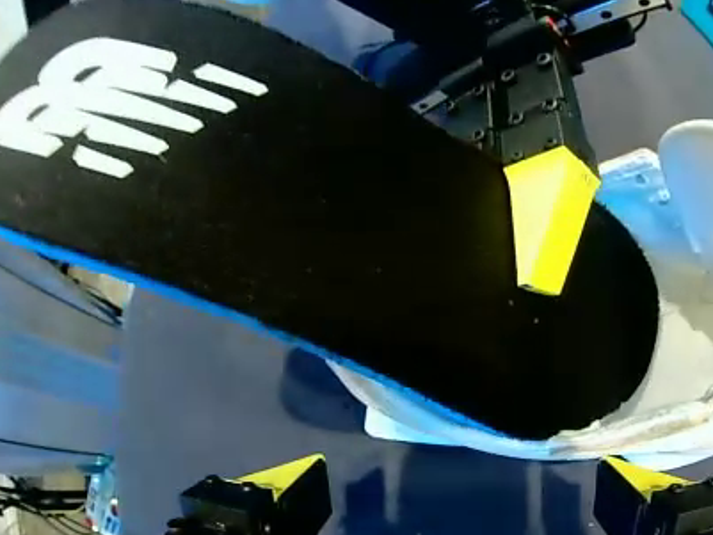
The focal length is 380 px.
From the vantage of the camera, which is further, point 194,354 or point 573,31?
point 194,354

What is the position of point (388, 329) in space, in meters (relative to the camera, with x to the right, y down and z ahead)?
(0.006, 0.012, 0.071)

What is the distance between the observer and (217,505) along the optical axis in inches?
2.60

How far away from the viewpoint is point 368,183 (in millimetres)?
76

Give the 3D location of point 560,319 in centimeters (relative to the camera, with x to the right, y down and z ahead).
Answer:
(6.2, 1.5, 10.1)

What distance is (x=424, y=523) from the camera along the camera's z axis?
0.527 feet

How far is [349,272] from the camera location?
7.0 centimetres

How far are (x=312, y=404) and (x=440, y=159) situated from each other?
166 millimetres

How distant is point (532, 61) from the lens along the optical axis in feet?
0.343

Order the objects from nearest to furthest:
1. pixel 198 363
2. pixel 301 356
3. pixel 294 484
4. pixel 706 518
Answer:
pixel 706 518, pixel 294 484, pixel 301 356, pixel 198 363

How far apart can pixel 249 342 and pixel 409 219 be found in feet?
0.616

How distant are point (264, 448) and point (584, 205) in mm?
210

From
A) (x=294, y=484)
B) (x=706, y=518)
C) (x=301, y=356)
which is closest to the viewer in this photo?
(x=706, y=518)

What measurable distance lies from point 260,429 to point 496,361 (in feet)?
0.576

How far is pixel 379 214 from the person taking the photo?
0.076m

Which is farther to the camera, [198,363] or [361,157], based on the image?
[198,363]

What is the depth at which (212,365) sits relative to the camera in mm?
240

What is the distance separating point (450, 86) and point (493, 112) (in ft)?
0.092

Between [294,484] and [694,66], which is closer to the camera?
[294,484]

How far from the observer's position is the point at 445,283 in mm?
80

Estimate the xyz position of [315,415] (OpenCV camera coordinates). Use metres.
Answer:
(-0.027, 0.083, 0.204)

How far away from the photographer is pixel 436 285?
78 mm

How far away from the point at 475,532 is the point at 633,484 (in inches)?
4.59
